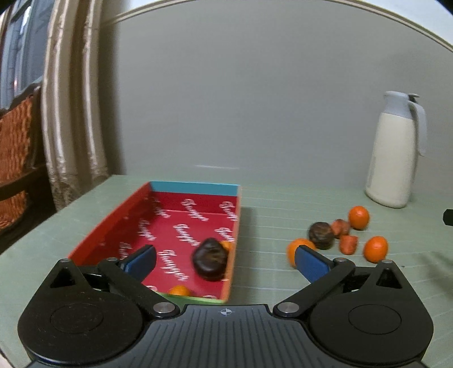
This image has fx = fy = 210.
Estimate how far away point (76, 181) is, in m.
0.527
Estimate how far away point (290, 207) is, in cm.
40.2
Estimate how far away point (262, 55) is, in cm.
43.6
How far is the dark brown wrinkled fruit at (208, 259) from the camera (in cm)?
24.9
